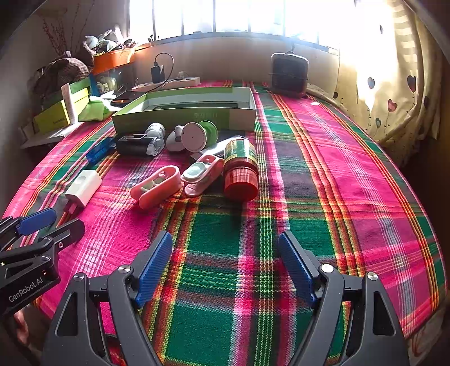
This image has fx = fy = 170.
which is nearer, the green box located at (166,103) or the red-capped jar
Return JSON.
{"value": "red-capped jar"}
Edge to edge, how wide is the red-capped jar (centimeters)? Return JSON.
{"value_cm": 2.9}
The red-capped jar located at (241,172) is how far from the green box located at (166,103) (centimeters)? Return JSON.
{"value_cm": 32.0}
